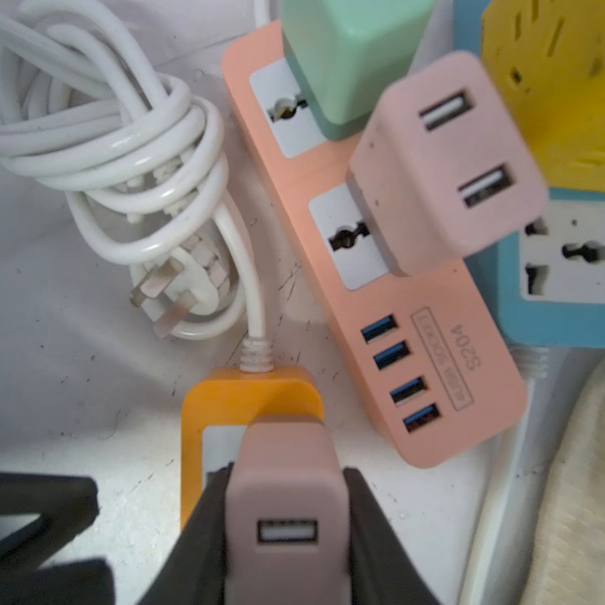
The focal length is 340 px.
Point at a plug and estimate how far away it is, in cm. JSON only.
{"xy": [446, 181], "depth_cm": 7.5}
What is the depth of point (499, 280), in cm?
11.9
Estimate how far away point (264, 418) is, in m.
0.11
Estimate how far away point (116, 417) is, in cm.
14.6
